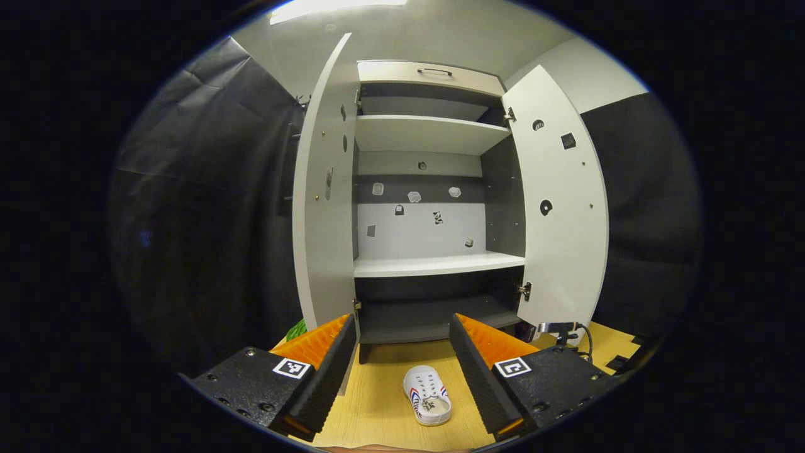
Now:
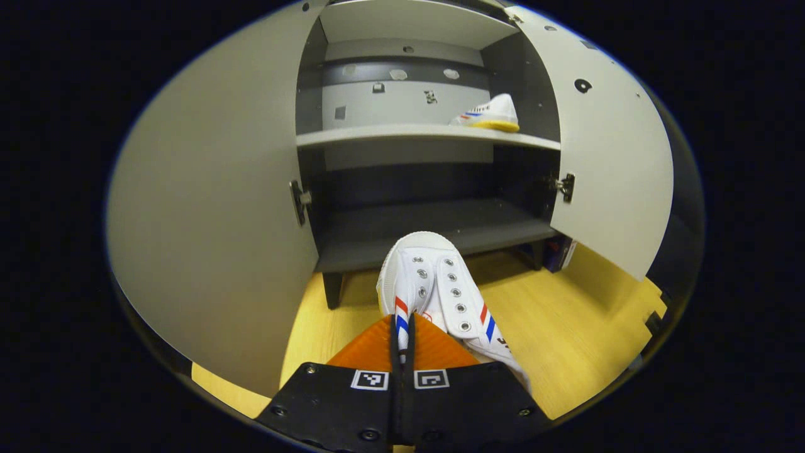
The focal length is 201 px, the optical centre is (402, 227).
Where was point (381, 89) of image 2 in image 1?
[401, 211]
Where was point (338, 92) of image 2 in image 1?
[369, 211]
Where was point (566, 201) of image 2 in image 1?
[526, 300]
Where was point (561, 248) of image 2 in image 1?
[528, 328]
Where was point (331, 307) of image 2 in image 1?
[361, 362]
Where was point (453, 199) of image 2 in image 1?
[452, 297]
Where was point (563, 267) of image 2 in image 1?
[534, 339]
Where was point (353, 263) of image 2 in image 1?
[382, 340]
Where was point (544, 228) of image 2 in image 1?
[514, 317]
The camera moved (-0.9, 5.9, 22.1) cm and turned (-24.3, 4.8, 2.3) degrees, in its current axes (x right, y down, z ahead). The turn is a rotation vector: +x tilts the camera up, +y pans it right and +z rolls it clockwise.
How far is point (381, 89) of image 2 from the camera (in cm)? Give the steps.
In image 1: (401, 211)
Lens distortion: too large to triangulate
Depth ≈ 39.9 cm
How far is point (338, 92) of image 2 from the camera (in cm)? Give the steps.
In image 1: (369, 211)
Lens distortion: too large to triangulate
Depth ≈ 38.2 cm
